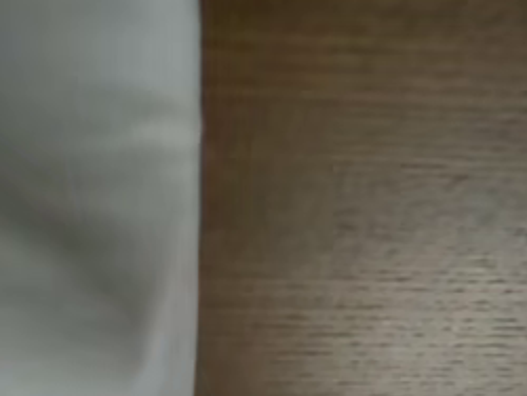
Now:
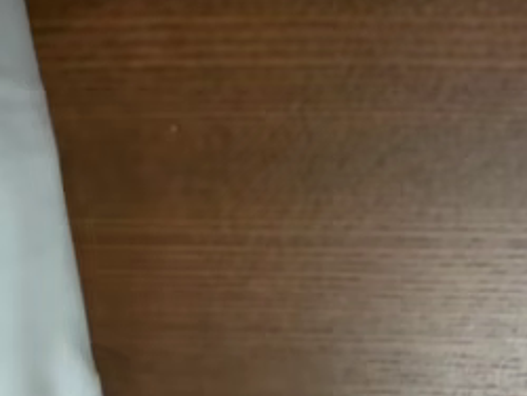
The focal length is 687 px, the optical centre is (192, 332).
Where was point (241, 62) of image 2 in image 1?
[437, 95]
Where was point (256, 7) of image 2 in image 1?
[470, 29]
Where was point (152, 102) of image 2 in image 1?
[318, 138]
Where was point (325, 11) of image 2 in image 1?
out of view
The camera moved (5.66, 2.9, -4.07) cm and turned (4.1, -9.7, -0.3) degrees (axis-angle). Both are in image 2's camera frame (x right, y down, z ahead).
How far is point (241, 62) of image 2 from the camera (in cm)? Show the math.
Same point in image 1: (437, 95)
Lens distortion: small
Corrected for the turn = (437, 95) rotated by (-4.1, 9.7, 0.3) degrees = (572, 134)
Parallax in x = 572 - 241 = 331 px
Pixels from centre = 572 - 192 = 380 px
Depth = (focal length × move right - pixels from centre × move ahead) / parallax = (687 × 5.66 - 380 × (-4.07)) / 331 = (3888.42 - (-1546.6)) / 331 = 5435.02 / 331 = 16.4 cm
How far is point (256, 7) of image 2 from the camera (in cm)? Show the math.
Same point in image 1: (470, 29)
Lens distortion: small
Corrected for the turn = (470, 29) rotated by (-4.1, 9.7, 0.3) degrees = (607, 64)
Parallax in x = 607 - 256 = 351 px
Pixels from centre = 607 - 192 = 415 px
Depth = (focal length × move right - pixels from centre × move ahead) / parallax = (687 × 5.66 - 415 × (-4.07)) / 351 = (3888.42 - (-1689.05)) / 351 = 5577.47 / 351 = 15.9 cm
